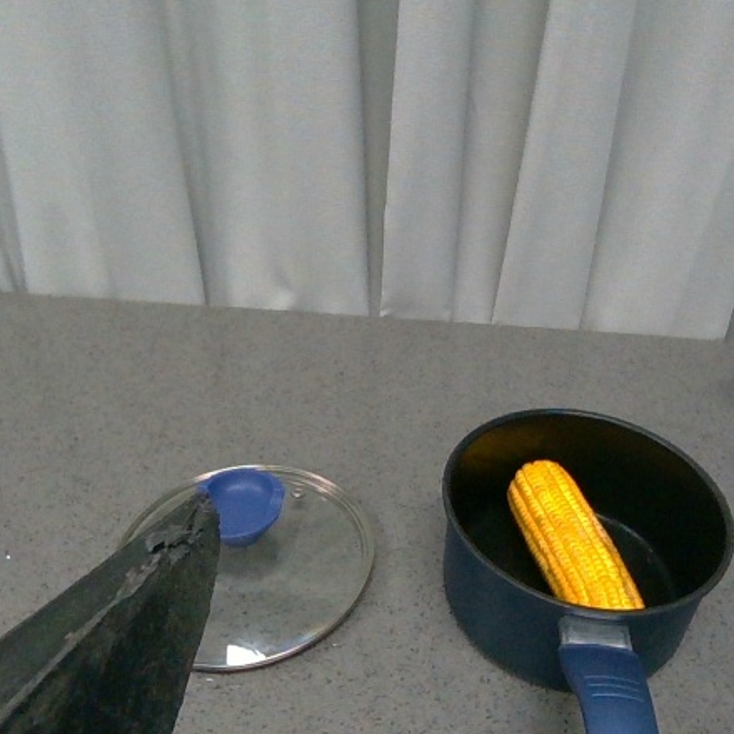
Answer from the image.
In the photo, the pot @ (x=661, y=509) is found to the right of the gripper.
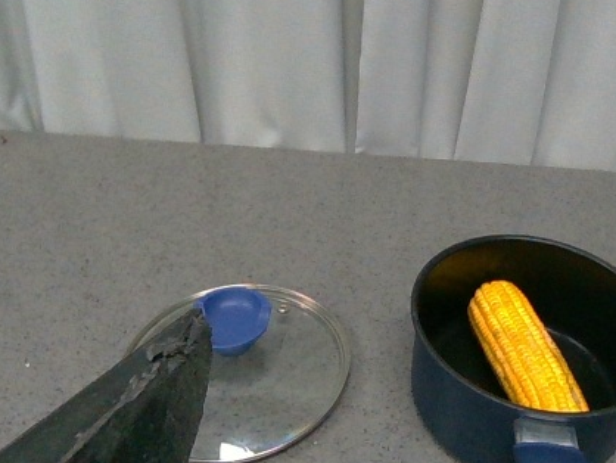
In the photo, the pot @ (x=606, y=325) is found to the right of the gripper.
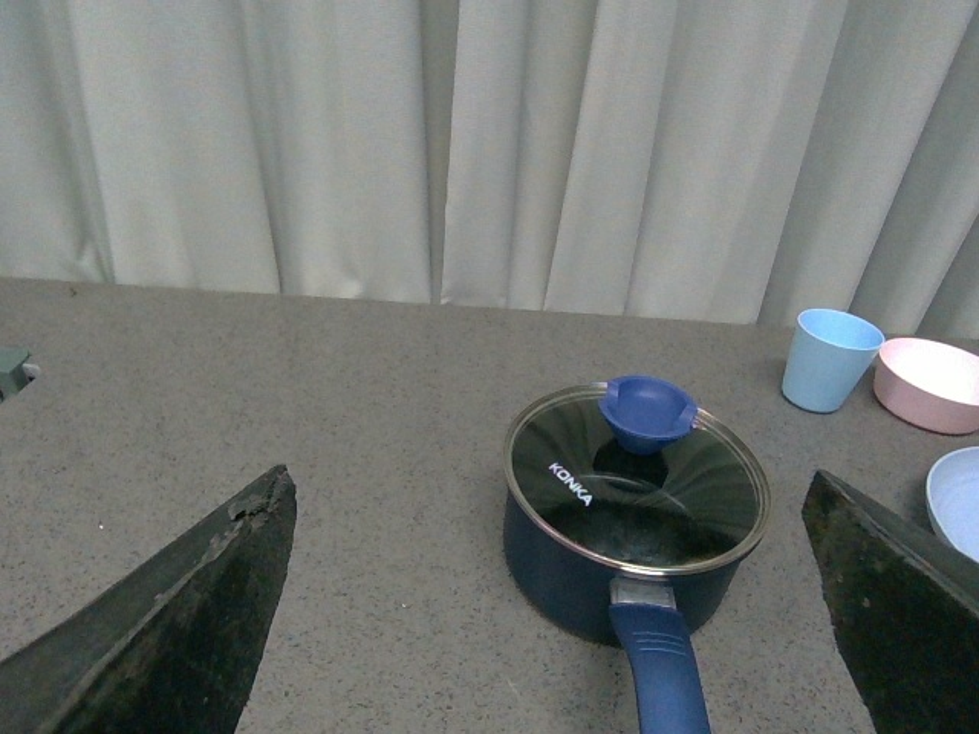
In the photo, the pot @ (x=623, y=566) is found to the right of the gripper.
